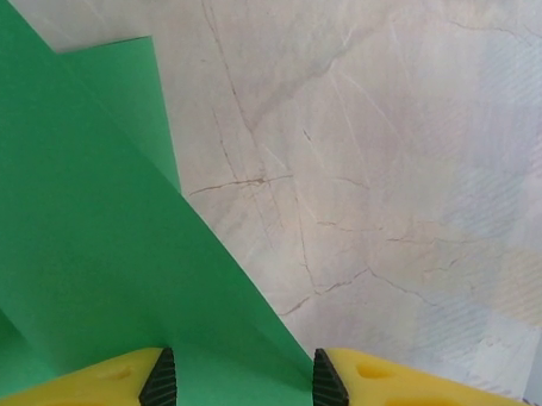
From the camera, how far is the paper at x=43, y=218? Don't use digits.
Nine centimetres

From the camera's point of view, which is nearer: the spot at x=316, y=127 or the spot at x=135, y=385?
The spot at x=135, y=385

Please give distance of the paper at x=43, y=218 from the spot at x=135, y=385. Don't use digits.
Four centimetres

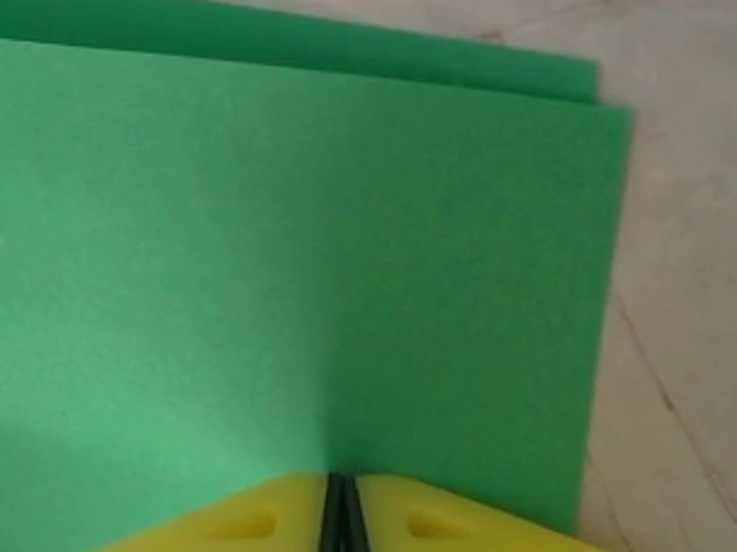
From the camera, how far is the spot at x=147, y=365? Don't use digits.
Ten centimetres

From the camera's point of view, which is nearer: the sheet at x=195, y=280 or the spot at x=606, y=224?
The spot at x=606, y=224

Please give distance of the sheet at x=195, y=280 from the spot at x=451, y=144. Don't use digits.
Three centimetres

